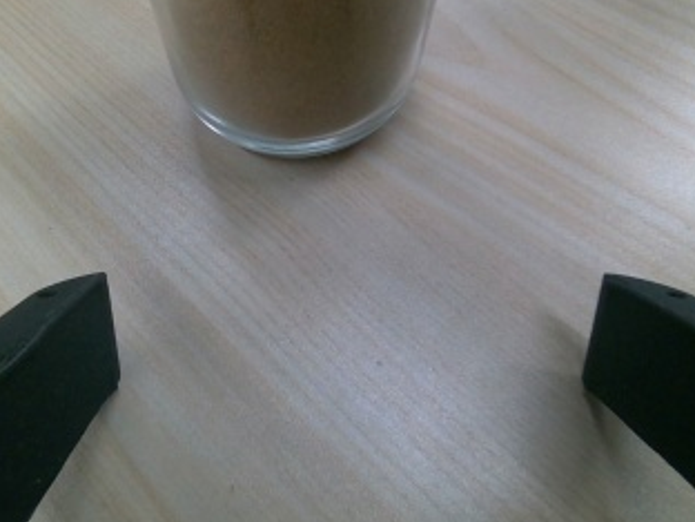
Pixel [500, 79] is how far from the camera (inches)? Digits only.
7.3
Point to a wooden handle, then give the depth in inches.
No wooden handle visible
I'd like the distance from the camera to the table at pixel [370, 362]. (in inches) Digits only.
5.3
